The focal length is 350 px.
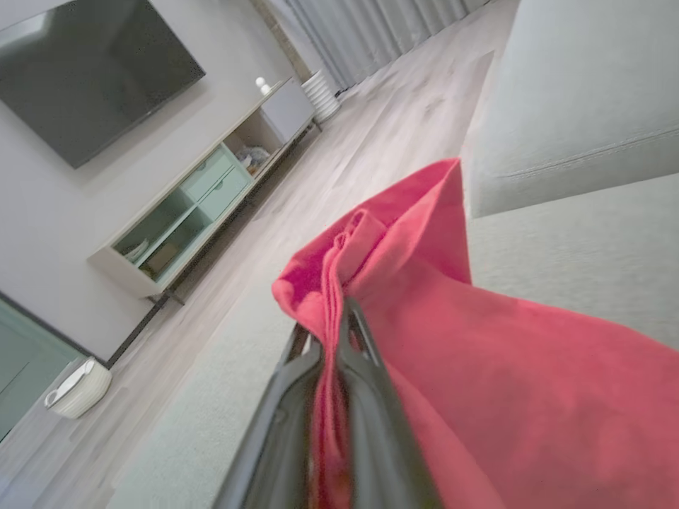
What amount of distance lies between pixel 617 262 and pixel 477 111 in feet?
4.75

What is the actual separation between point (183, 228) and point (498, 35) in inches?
86.12

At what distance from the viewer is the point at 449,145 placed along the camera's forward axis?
1429mm

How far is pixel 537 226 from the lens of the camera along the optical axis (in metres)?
0.30

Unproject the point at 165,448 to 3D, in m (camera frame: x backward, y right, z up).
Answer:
(-0.391, -0.209, -0.233)

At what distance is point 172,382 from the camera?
1.35 m

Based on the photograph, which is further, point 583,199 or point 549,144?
point 549,144

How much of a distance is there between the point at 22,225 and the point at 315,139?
2.08 metres

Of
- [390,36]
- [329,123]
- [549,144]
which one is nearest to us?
[549,144]

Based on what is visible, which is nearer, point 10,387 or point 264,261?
point 264,261

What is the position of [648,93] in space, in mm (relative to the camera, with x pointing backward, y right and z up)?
(-381, 328, 171)

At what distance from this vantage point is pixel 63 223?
6.092 ft

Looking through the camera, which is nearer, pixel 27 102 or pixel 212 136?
pixel 27 102

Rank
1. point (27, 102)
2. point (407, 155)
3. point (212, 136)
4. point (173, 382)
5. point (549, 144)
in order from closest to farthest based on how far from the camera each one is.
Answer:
point (549, 144) < point (173, 382) < point (407, 155) < point (27, 102) < point (212, 136)

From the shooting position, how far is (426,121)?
176.9cm

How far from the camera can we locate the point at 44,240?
70.21 inches

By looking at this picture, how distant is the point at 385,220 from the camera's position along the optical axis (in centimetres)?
13.8

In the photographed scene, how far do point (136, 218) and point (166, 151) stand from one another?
28.61 inches

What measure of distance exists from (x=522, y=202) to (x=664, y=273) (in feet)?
0.86

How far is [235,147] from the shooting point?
2.74 metres

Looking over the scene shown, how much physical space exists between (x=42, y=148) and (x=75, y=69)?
19.68 inches

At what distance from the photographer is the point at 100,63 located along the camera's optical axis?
2.06 meters

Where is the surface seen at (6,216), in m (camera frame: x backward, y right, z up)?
(-1.681, -1.693, 0.198)
